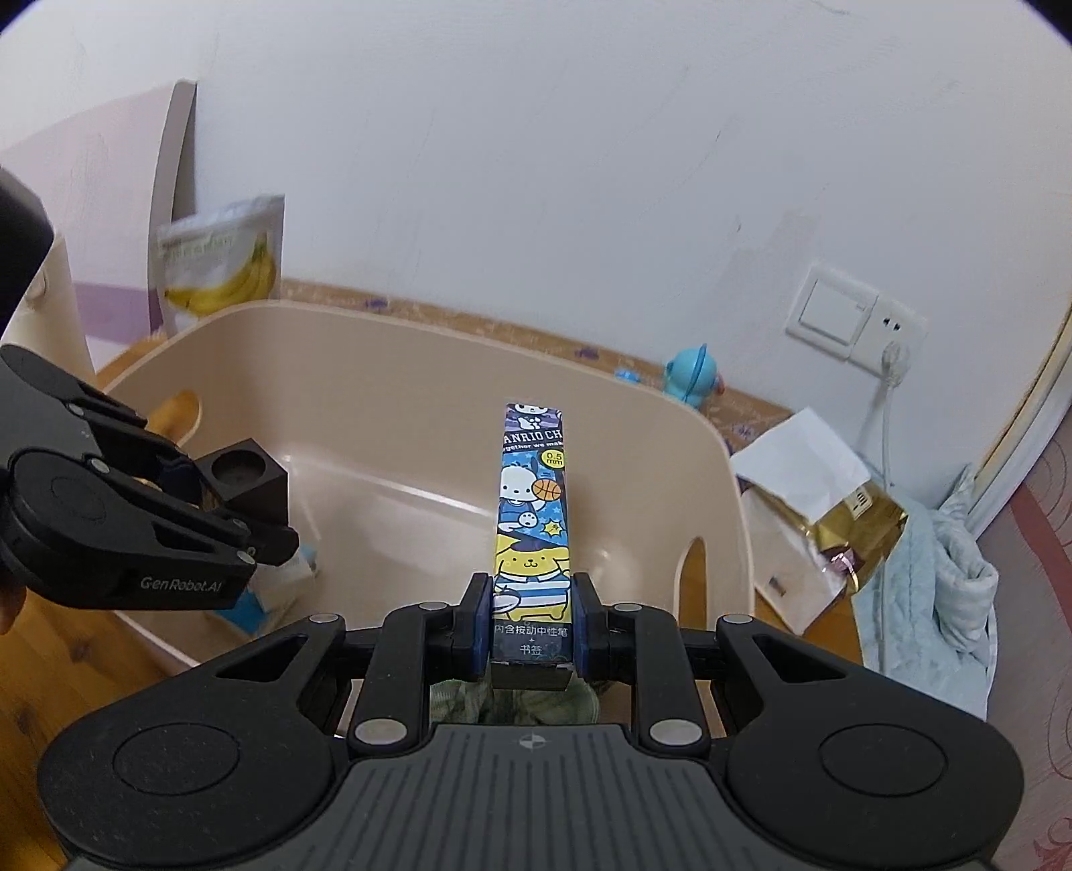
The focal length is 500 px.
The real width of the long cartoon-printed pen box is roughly 2.0 cm.
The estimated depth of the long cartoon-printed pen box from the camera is 12.1 cm.
